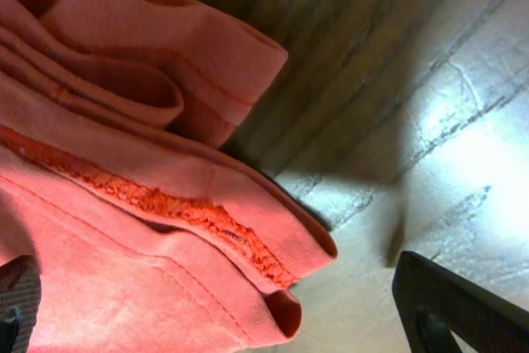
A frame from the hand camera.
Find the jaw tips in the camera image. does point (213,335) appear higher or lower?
Lower.
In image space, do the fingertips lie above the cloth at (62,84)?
No.
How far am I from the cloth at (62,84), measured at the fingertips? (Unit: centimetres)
6.3 cm.
